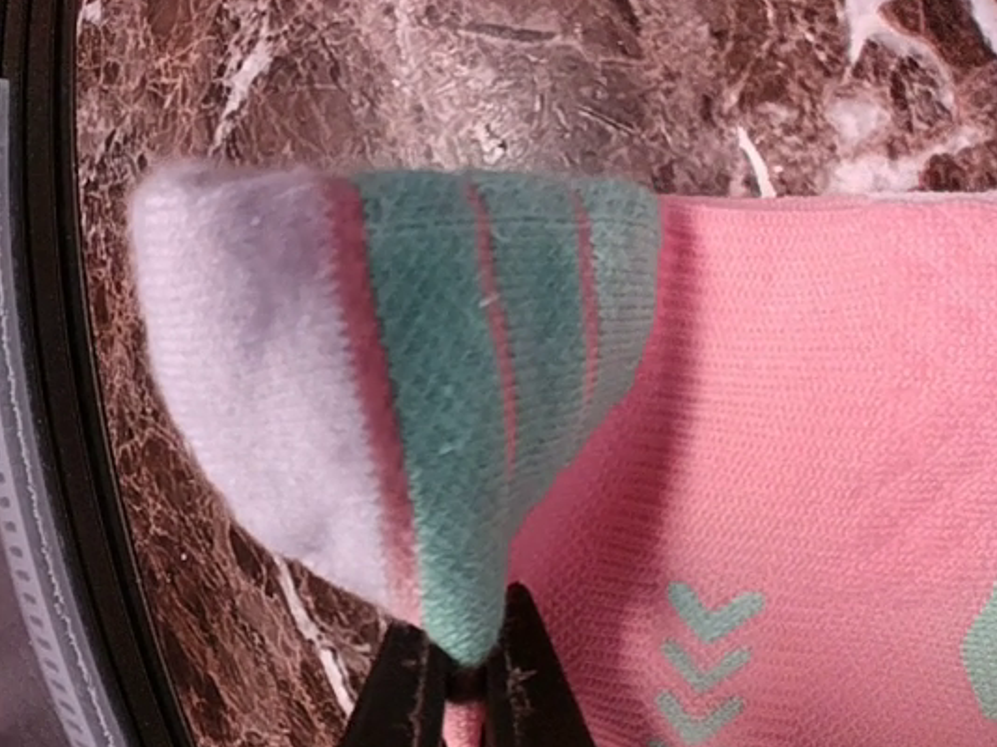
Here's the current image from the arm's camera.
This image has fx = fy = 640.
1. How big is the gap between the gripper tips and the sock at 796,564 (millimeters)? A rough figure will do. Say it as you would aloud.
Forty-six millimetres
